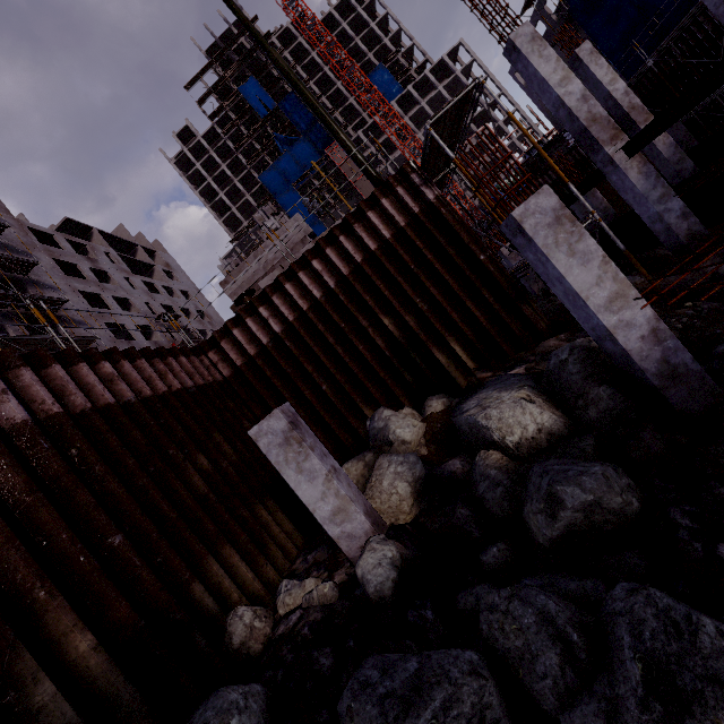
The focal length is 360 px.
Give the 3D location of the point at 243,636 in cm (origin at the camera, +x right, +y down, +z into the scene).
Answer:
(-168, 389, 514)

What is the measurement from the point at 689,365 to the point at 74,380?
31.0 feet

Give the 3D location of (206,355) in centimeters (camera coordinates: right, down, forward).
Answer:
(-454, -18, 1055)

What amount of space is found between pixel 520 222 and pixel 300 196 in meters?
70.7

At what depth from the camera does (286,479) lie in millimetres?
5562

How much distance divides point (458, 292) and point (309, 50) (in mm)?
87569

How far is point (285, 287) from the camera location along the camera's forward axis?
10148 mm

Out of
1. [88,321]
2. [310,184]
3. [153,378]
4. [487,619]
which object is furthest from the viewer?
[310,184]

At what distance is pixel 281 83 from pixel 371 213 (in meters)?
84.1

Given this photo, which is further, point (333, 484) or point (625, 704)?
point (333, 484)

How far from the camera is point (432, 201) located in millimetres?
9633

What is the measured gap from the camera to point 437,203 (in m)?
9.62

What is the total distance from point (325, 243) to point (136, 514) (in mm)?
7573

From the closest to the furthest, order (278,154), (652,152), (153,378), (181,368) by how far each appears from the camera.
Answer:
(153,378)
(181,368)
(652,152)
(278,154)

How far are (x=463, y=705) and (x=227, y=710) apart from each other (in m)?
2.38

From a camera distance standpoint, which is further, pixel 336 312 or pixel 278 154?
pixel 278 154

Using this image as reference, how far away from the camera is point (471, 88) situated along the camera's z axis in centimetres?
826

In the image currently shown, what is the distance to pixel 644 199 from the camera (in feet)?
31.2

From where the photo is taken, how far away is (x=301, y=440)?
5508 millimetres

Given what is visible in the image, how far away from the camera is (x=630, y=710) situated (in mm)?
2336

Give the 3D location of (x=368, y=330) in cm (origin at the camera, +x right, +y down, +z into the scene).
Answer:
(17, -86, 998)

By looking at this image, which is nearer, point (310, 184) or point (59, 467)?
point (59, 467)

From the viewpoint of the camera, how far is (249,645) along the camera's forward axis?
513cm
